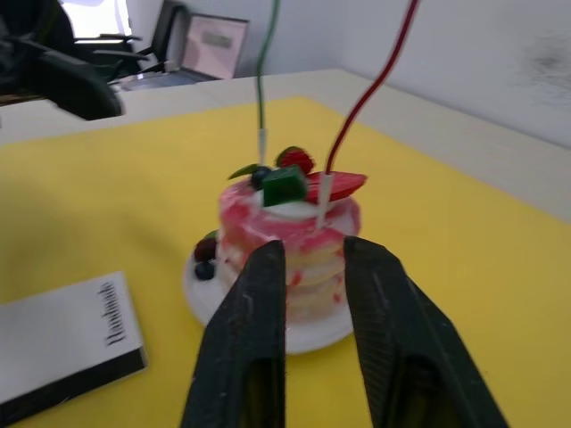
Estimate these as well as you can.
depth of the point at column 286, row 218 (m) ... 0.170
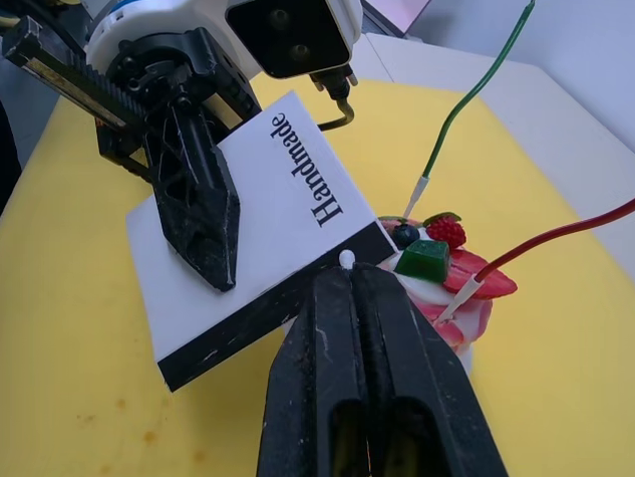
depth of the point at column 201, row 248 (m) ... 0.128
